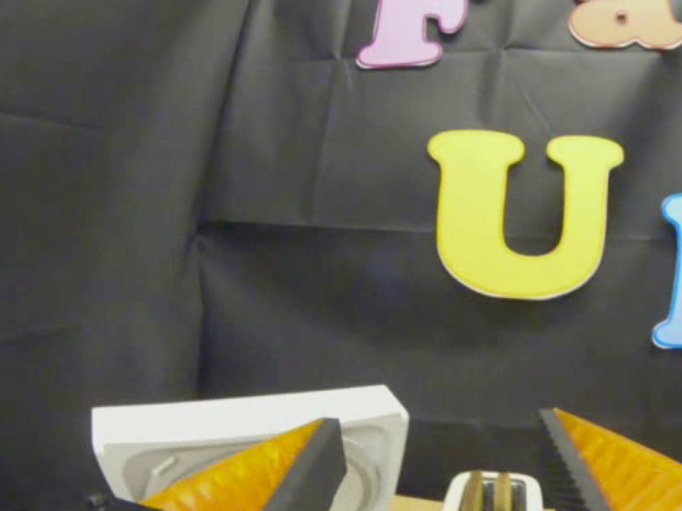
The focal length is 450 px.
(1) how much deeper in the frame is the spot at <96, 231> than the spot at <140, 409>
(Unit: centimetres) Format: JSON
Solution: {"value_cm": 46.1}
(2) Looking at this photo, what's the depth of the spot at <562, 187>? (Unit: centimetres) Format: JSON
Solution: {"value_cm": 69.0}
(3) The spot at <100, 53> is how far from the camera? (Unit: centimetres) Format: JSON
Solution: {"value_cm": 66.6}
(4) Estimate depth: the spot at <97, 167>. (Unit: centimetres) Format: JSON
Solution: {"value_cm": 71.6}
(5) Is the spot at <503, 212> less than 50 cm from the camera? Format: JSON
Solution: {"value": false}
